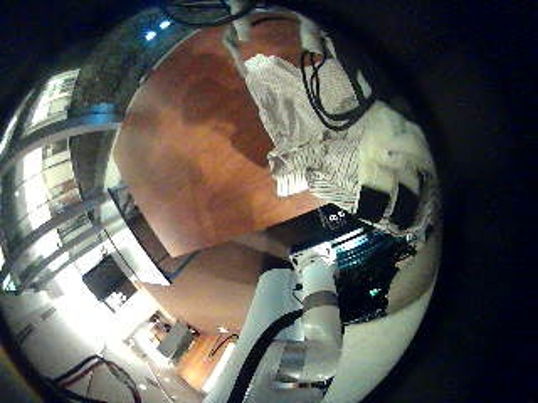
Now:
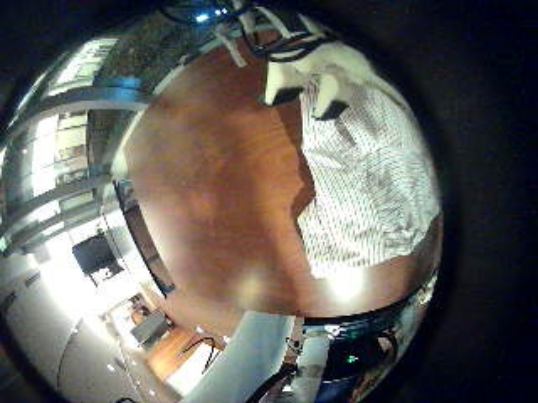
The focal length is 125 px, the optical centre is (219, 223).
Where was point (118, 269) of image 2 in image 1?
[132, 290]
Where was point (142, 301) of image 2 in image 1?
[162, 319]
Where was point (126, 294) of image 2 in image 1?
[146, 315]
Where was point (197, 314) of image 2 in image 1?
[216, 311]
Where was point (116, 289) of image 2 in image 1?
[135, 312]
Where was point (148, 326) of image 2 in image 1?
[173, 340]
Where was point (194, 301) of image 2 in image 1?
[209, 300]
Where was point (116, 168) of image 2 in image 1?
[108, 187]
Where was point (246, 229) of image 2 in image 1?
[193, 161]
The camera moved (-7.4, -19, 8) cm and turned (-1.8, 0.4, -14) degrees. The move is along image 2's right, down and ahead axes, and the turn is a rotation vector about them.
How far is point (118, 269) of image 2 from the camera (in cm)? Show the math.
In image 1: (132, 290)
Lens distortion: too large to triangulate
Depth by eye ~ 477.8 cm
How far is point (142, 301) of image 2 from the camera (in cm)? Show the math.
In image 1: (162, 319)
Lens distortion: too large to triangulate
Depth by eye ~ 603.2 cm
